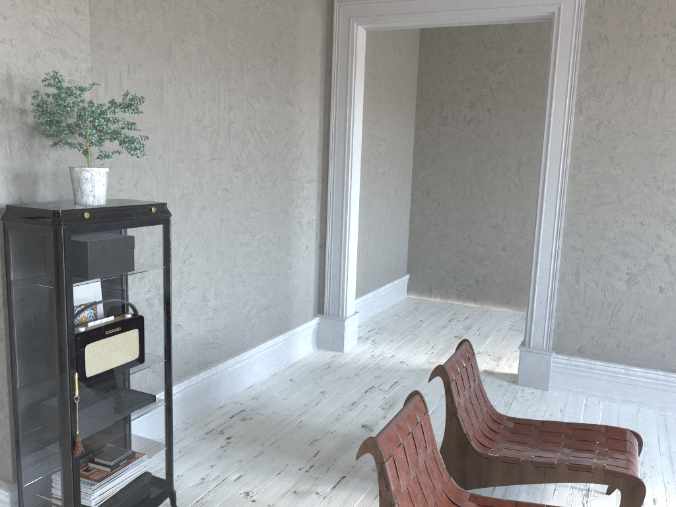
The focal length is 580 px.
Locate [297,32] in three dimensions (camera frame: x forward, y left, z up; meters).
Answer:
(4.47, 0.50, 1.69)

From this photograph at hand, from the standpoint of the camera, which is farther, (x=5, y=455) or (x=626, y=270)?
(x=626, y=270)

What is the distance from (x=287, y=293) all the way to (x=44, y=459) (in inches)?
103

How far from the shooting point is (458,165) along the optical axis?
6948 mm

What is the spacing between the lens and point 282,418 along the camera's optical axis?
3809mm

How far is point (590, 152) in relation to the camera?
13.7 ft

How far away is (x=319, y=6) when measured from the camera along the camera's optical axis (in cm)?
473

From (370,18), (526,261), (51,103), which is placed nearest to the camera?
(51,103)

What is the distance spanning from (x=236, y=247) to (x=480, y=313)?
3.55 m

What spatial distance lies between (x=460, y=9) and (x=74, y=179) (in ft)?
10.6

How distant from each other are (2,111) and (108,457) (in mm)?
1409

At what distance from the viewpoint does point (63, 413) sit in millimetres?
2146

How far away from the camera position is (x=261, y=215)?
427 cm

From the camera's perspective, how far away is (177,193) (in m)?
3.45

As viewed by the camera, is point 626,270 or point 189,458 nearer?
point 189,458

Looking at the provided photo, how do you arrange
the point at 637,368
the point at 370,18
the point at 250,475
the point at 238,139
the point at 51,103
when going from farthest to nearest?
1. the point at 370,18
2. the point at 637,368
3. the point at 238,139
4. the point at 250,475
5. the point at 51,103

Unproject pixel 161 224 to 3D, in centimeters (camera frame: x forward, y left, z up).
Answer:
(249, 86, 12)

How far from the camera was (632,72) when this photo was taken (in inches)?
158

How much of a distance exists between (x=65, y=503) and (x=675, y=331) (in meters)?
3.84

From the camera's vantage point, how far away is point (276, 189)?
4.43m

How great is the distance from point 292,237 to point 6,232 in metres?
2.68

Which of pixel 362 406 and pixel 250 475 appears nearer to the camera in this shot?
pixel 250 475

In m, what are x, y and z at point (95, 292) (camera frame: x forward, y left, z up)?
(2.20, 1.01, -0.15)
